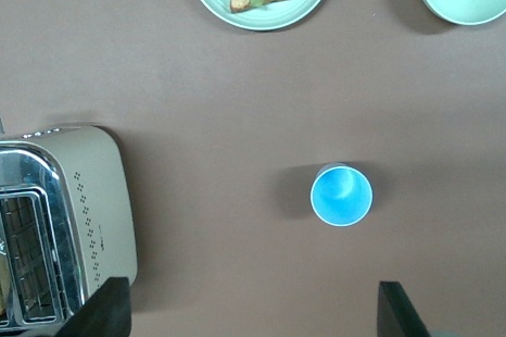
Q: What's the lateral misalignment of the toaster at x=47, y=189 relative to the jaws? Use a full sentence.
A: The side-to-side move that centers the gripper on the toaster at x=47, y=189 is 23.2 cm left.
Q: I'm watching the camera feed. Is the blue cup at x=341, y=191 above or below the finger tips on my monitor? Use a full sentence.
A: In the shot, the blue cup at x=341, y=191 is above the finger tips.
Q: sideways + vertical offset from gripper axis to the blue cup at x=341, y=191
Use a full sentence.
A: The alignment correction needed for the blue cup at x=341, y=191 in the end effector's frame is 9.5 cm right and 4.3 cm down.
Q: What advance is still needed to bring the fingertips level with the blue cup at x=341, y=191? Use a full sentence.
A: Depth-wise, along the approach, the blue cup at x=341, y=191 lies in front of the fingers by 43.6 cm.
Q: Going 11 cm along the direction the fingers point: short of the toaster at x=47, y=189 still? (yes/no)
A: yes
